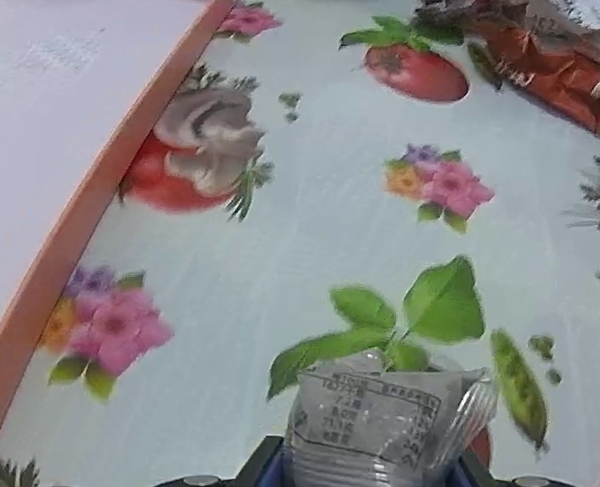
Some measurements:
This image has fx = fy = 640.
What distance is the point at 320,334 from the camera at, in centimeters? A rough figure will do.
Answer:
25 cm, roughly.
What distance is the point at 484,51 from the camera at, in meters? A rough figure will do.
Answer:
It's about 0.42 m away.
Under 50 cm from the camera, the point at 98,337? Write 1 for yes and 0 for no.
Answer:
1
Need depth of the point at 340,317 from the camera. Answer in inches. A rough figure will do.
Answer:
Somewhere near 10 in.
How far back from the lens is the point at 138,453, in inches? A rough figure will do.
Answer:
8 in, roughly.
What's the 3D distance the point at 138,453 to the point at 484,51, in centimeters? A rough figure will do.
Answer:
Close to 35 cm.
